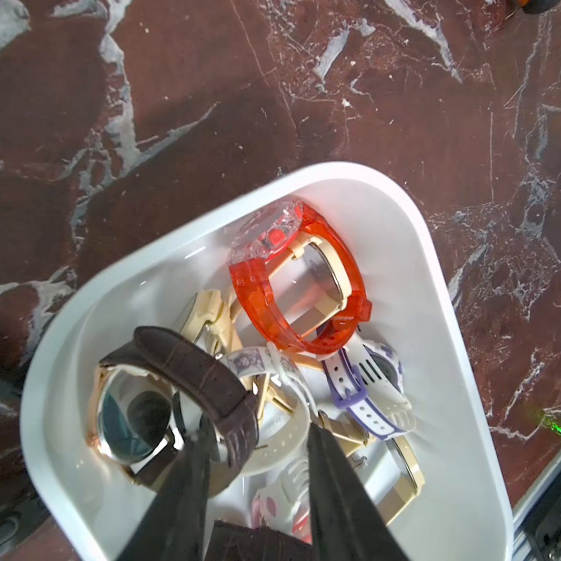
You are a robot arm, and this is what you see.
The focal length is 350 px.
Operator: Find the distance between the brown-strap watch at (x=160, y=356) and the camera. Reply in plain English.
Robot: The image puts the brown-strap watch at (x=160, y=356) at a depth of 12.7 cm.
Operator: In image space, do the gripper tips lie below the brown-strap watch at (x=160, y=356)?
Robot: Yes.
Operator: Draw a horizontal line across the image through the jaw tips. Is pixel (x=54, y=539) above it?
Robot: No.
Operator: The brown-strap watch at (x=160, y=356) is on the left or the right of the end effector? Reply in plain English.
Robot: To grasp the brown-strap watch at (x=160, y=356), the jaws have to slide left.
